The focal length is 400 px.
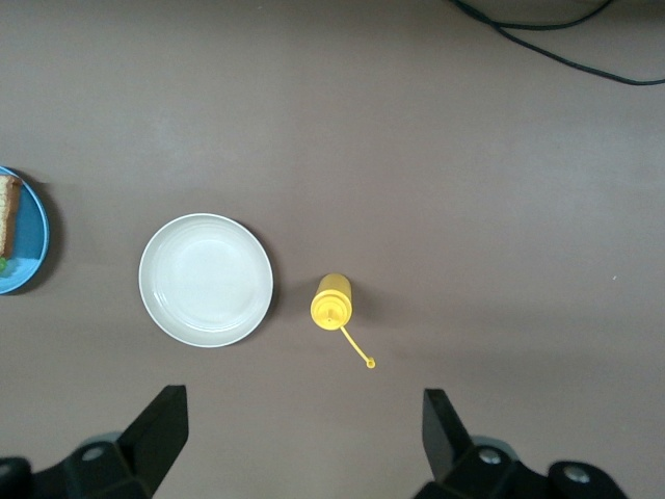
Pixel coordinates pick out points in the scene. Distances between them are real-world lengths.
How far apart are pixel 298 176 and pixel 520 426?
0.508 meters

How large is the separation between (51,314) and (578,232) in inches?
31.81

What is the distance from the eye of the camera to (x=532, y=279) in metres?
0.588

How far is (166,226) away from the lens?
577mm

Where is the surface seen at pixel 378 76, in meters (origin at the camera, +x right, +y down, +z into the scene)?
(0.062, -0.247, 0.566)

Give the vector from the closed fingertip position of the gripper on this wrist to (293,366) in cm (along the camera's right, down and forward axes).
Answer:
(-5.3, 11.7, 45.3)

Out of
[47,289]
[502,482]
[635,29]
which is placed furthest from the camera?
[47,289]

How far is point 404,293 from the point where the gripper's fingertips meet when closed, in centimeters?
44.8

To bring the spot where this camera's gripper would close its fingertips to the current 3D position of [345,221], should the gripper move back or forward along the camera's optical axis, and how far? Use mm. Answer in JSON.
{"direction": "forward", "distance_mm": 426}

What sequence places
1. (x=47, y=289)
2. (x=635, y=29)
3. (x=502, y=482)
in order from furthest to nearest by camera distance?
(x=47, y=289) → (x=635, y=29) → (x=502, y=482)

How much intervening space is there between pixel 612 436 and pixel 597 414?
0.138 ft

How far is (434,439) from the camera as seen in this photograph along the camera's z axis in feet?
0.421

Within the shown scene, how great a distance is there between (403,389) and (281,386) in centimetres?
18.9

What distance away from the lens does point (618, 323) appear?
0.591m

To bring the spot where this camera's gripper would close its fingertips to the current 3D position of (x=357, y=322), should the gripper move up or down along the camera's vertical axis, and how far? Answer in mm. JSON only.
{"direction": "down", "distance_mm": 48}

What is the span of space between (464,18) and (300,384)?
581 millimetres

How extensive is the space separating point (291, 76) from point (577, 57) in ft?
1.310

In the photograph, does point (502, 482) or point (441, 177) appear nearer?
point (502, 482)

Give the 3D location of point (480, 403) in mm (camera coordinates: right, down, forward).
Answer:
(223, 233, 611)

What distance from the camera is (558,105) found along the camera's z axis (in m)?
0.561

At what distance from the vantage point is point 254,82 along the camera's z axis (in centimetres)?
57.3

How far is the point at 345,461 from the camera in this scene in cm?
63.1

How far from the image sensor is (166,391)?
0.470ft

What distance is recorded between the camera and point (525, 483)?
0.100 metres

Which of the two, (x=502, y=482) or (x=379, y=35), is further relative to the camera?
(x=379, y=35)

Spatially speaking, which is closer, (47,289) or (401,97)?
(401,97)

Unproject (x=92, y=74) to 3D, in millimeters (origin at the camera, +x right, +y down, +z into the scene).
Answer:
(-353, -258, 580)
